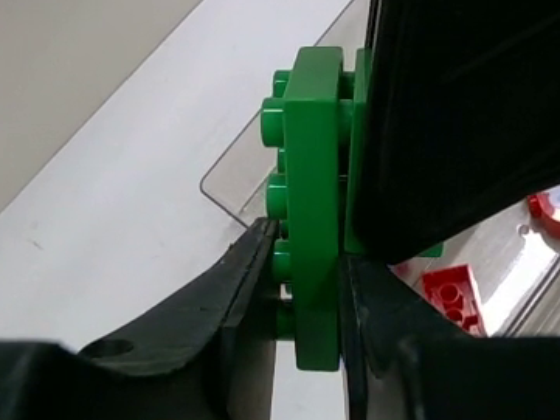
<question>Roughly how far is the spot at pixel (324,250) from the spot at pixel (548,273) in the actual scene?</question>
<answer>That's roughly 31.4 cm.</answer>
<question>Between the spot at pixel (107,11) and the spot at pixel (526,273), what's closest to the camera?</question>
<answer>Going with the spot at pixel (526,273).</answer>
<question>What's the camera depth reading for the spot at pixel (548,273)?</question>
<answer>Approximately 38.5 cm.</answer>
